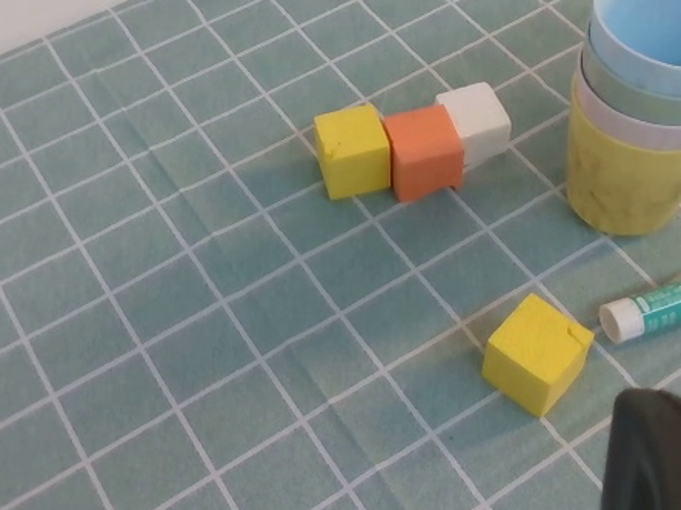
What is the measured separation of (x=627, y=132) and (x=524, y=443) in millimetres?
151

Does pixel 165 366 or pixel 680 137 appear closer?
pixel 680 137

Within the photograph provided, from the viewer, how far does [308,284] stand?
494mm

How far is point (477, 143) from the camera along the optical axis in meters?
0.52

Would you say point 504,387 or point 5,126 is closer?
point 504,387

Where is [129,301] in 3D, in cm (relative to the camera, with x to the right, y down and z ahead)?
(-11.1, 2.5, 49.4)

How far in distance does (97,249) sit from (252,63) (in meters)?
0.16

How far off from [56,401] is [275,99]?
8.86 inches

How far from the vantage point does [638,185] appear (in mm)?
455

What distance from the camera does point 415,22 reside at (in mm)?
612

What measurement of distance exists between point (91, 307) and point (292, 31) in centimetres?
23.3

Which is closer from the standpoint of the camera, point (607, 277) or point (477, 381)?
point (477, 381)

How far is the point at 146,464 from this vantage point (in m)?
0.44

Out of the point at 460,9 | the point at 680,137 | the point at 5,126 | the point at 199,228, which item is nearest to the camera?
the point at 680,137

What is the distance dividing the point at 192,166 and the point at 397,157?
0.417 feet

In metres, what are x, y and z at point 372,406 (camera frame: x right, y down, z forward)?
(0.016, 0.073, 0.454)

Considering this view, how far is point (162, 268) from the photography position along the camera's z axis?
1.659ft

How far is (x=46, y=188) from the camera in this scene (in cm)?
54.2

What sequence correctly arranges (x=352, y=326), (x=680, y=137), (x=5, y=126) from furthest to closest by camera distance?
(x=5, y=126) > (x=352, y=326) > (x=680, y=137)

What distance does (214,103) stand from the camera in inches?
22.63

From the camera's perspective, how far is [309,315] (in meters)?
0.48

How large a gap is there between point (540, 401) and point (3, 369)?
26.5 centimetres

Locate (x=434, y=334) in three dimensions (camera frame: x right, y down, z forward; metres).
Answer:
(0.047, 0.040, 0.475)
